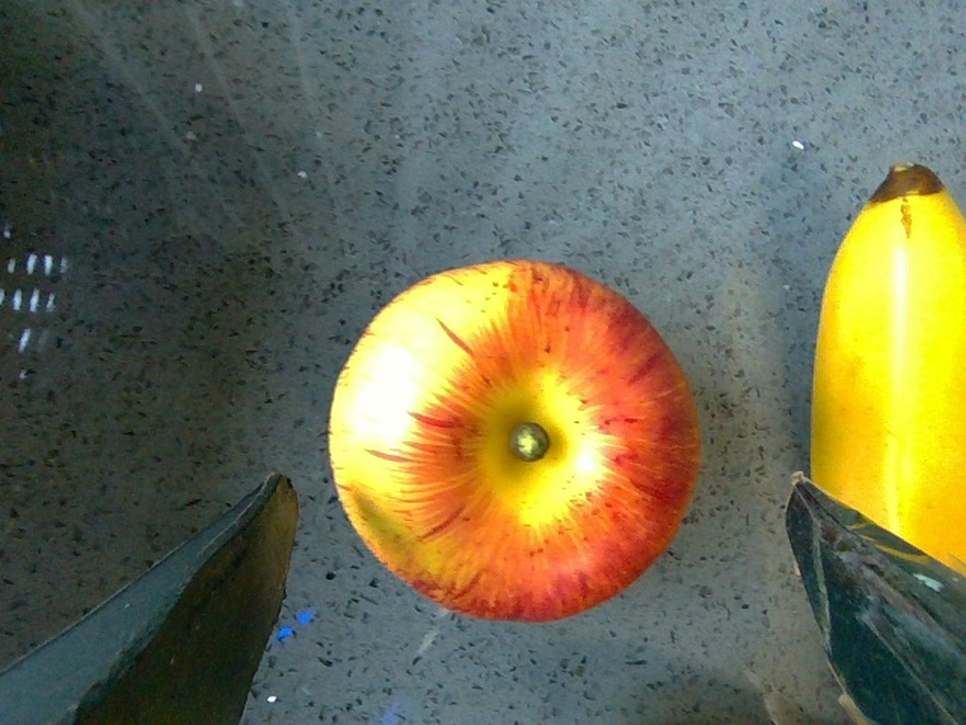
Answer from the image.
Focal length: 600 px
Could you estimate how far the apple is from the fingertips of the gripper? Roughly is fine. 0.01 m
